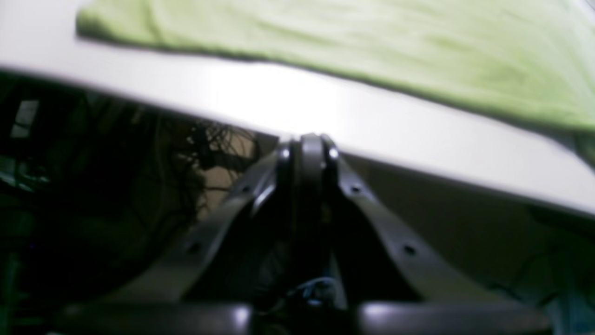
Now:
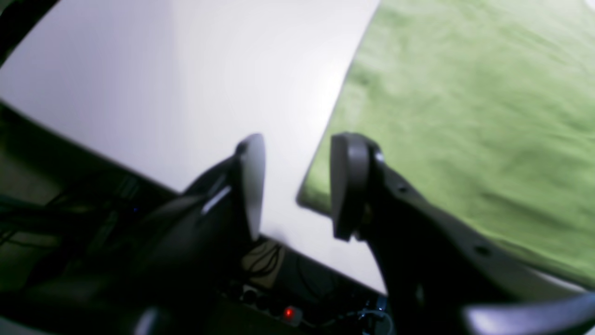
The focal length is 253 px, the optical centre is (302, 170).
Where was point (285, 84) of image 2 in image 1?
out of view
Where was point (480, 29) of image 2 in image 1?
out of view
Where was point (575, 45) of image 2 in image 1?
out of view
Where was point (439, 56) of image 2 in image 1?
out of view
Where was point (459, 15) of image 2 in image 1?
out of view
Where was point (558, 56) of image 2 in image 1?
out of view
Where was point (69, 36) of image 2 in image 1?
out of view
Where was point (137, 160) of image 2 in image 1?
out of view
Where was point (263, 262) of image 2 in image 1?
hidden
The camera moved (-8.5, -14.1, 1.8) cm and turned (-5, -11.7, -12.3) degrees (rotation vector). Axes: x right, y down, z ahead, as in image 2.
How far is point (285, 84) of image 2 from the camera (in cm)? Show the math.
Same point in image 1: out of view, so can't triangulate
Depth by eye: about 18.7 cm
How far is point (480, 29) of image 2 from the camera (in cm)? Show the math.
Same point in image 1: out of view, so can't triangulate
Depth by eye: about 21.8 cm
